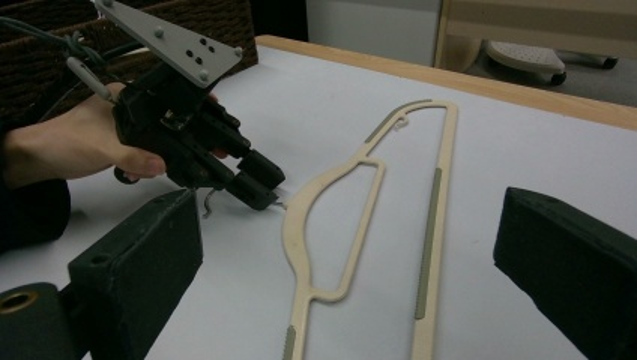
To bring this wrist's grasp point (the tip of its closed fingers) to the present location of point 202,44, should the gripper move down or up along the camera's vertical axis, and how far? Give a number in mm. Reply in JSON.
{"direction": "up", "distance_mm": 103}

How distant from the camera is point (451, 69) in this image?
1.59m

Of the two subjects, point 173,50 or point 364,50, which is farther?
point 364,50

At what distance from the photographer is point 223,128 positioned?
277 mm

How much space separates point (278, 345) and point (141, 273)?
0.16 meters

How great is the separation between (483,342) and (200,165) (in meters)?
0.23

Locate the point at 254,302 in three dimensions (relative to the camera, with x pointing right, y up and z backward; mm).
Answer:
(-43, -83, -221)

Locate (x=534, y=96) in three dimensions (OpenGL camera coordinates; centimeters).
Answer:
(28.2, 10.9, -42.3)

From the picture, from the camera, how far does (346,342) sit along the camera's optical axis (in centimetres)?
19.5

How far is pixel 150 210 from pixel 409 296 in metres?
0.18

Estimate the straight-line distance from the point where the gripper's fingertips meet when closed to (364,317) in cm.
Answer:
12.5

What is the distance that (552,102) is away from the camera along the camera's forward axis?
0.41m

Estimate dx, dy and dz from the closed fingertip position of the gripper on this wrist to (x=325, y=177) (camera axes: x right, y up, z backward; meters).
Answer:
(-0.002, 0.008, -0.193)

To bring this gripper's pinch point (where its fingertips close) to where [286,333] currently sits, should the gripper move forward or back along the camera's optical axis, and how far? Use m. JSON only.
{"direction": "forward", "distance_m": 0.090}

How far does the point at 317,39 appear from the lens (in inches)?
67.72

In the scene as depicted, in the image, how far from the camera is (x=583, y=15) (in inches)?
42.54

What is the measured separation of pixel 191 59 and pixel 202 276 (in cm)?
15.4

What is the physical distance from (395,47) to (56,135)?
150.3cm

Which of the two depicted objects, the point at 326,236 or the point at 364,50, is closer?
the point at 326,236

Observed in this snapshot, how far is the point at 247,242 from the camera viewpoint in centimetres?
26.1

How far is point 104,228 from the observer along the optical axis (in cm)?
28.6

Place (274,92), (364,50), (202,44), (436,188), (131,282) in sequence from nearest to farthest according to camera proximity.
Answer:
(131,282)
(202,44)
(436,188)
(274,92)
(364,50)

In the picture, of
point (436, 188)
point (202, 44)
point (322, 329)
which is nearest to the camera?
point (322, 329)

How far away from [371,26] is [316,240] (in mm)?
1496

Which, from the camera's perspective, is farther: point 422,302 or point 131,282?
point 422,302

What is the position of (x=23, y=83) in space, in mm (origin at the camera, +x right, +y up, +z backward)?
(-304, 100, -334)

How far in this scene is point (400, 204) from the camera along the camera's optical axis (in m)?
0.28
